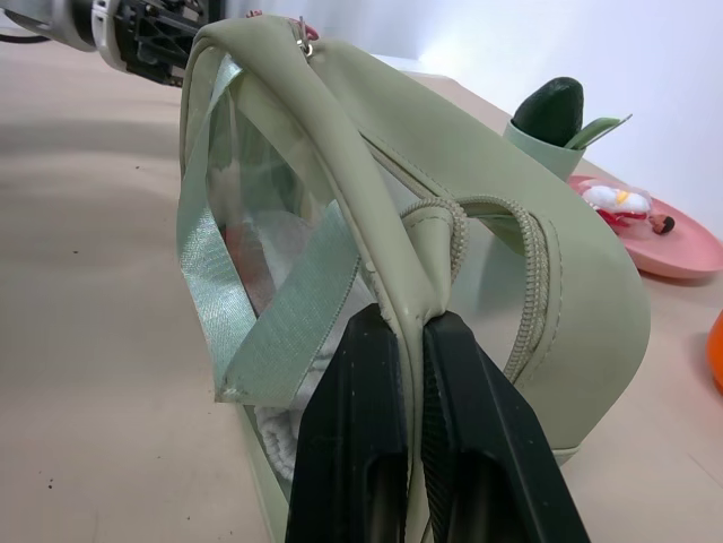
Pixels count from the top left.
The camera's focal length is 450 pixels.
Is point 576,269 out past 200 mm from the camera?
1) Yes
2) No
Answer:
2)
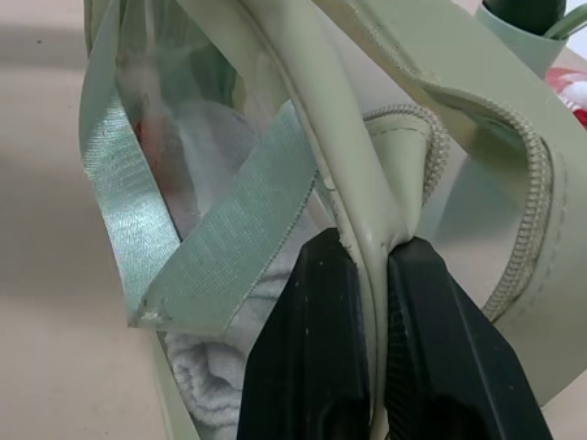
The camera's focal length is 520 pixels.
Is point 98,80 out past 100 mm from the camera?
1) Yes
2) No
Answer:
1)
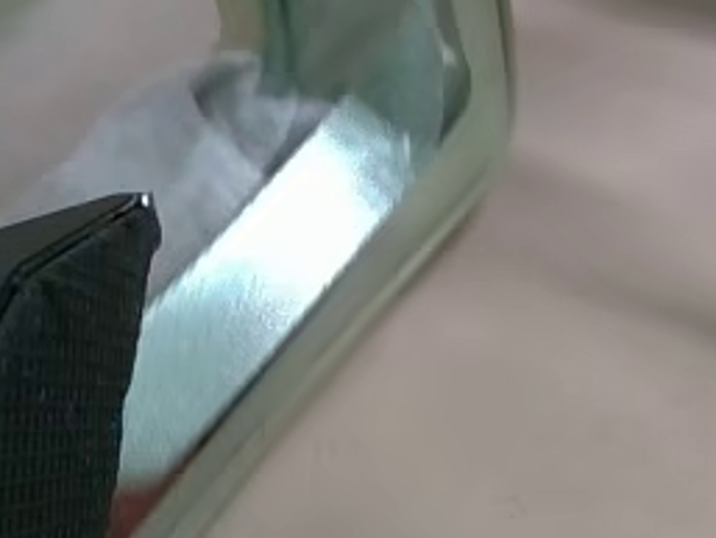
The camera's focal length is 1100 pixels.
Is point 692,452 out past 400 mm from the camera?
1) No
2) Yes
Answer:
1)
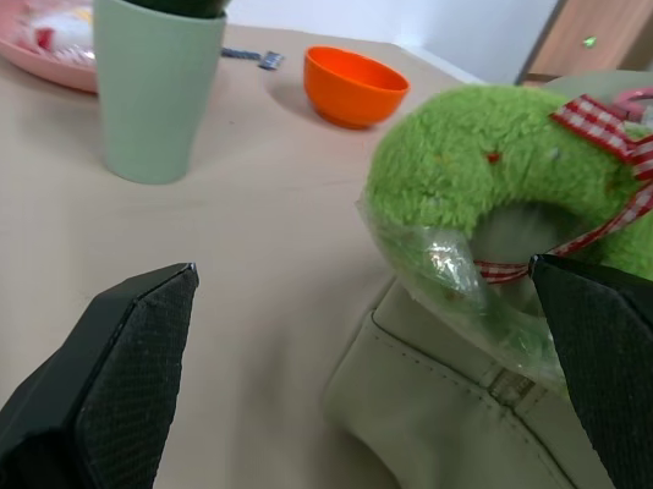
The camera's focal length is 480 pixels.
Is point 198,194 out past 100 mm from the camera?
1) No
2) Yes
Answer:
2)
